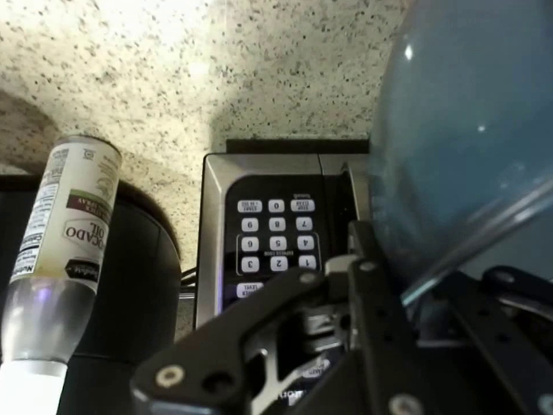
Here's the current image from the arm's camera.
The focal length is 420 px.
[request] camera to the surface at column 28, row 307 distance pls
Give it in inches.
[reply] 10.6
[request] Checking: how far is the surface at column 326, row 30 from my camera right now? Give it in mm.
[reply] 257
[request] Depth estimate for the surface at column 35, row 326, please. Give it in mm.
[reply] 266
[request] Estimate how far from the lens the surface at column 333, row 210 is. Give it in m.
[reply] 0.293
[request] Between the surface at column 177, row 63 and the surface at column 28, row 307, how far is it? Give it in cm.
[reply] 17.8
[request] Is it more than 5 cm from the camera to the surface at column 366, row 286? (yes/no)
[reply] yes
